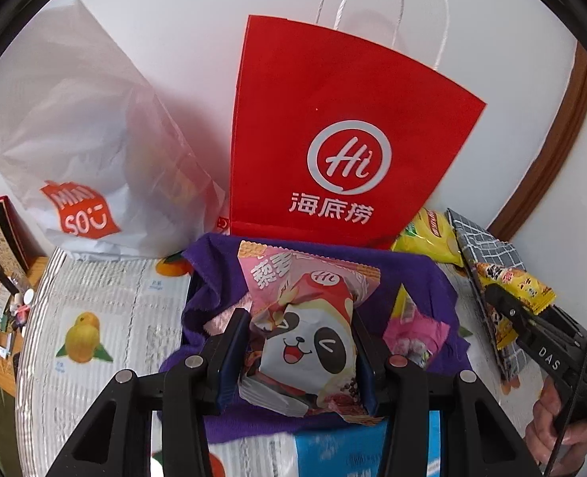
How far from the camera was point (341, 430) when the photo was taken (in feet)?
0.484

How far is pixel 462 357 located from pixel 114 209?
426 millimetres

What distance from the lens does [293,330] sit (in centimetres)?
7.9

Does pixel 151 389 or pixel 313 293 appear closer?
pixel 151 389

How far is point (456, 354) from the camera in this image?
23.1 cm

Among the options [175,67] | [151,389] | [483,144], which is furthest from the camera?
[483,144]

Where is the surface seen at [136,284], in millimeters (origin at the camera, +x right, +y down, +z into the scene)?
(-189, 52, 247)

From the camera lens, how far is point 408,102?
17.4cm

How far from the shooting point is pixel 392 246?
33.5 cm

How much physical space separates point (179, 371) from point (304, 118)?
0.199 m

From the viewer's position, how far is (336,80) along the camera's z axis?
0.165m

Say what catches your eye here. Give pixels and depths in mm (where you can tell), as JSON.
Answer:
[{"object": "blue box", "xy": [338, 454], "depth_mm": 128}, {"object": "counter", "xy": [112, 294], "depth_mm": 229}, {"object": "white bag", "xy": [84, 143]}]

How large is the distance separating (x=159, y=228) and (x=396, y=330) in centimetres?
27.3

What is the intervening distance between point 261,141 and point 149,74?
200mm

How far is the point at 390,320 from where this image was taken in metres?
0.242

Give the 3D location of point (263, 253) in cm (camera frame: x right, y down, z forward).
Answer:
(-1.6, 0.8, 12.6)

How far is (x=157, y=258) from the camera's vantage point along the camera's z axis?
27.5 centimetres

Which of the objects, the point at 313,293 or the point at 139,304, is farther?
the point at 139,304
